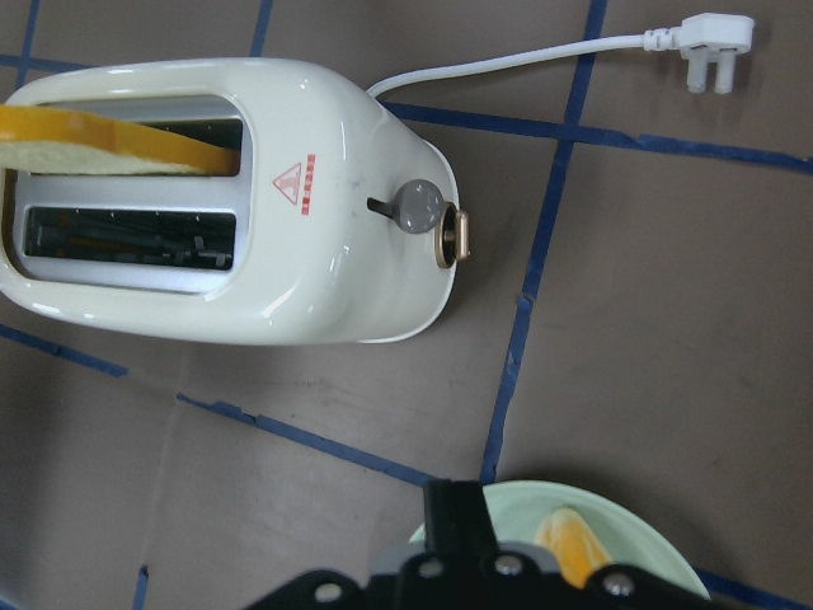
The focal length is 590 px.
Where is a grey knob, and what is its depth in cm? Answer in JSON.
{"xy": [416, 209], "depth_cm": 26.0}
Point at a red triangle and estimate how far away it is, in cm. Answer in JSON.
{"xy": [286, 183], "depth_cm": 24.8}
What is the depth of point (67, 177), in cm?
29.4
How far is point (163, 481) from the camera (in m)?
0.468
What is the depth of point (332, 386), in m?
0.420
